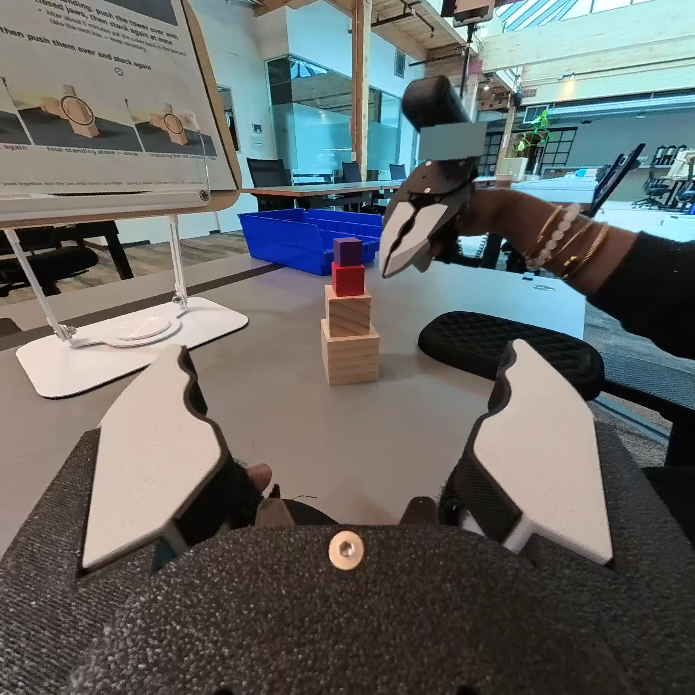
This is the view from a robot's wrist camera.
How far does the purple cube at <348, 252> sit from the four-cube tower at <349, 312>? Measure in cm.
About 5.1 cm
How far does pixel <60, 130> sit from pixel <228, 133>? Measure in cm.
About 17.8 cm
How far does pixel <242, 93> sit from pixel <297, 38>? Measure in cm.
About 114.8 cm
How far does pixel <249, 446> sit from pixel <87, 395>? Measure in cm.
About 18.3 cm
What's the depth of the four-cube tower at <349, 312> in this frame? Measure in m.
About 0.263 m
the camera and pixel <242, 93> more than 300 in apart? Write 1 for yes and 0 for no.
0
